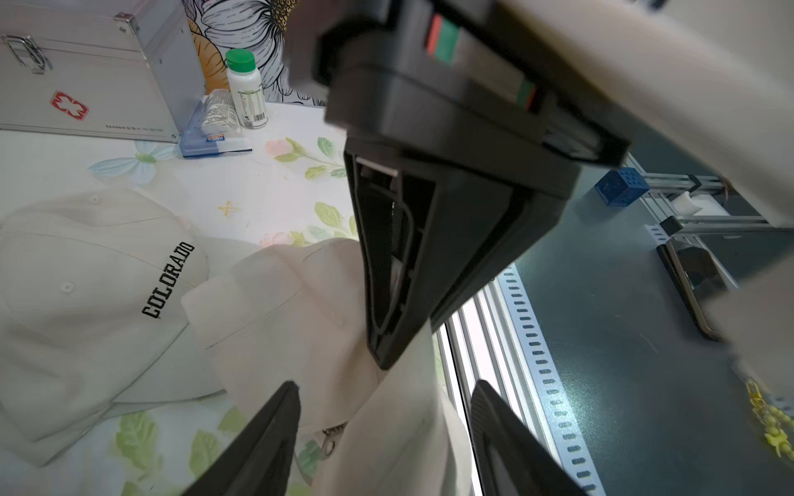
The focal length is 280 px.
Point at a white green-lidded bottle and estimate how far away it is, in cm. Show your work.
Location: (244, 75)
Opposite edges: (230, 91), (261, 84)
Span in the image = sqrt((261 - 230)**2 + (91 - 84)**2) = 32 px
Real span ~ 4.8 cm
Depth = focal length * real span / span in the image = 280 * 4.8 / 32 = 42.0 cm
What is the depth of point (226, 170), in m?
0.438
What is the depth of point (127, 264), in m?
0.253
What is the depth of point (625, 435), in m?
0.336
